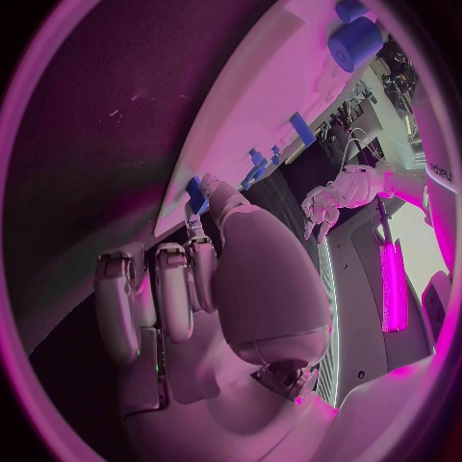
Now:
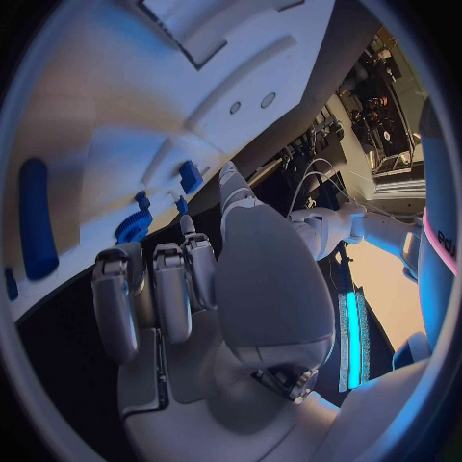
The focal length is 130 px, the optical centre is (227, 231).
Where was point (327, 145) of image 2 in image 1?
[362, 112]
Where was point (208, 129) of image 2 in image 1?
[309, 117]
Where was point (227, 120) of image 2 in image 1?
[315, 112]
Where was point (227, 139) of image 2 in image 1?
[310, 120]
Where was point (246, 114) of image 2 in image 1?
[321, 108]
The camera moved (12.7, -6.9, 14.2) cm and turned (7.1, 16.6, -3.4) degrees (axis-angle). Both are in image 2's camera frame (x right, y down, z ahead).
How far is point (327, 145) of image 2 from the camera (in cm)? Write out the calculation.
Match in image 1: (362, 112)
Lens distortion: too large to triangulate
Depth by eye ~ 102.3 cm
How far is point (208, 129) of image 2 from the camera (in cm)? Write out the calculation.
Match in image 1: (309, 117)
Lens distortion: too large to triangulate
Depth by eye ~ 10.8 cm
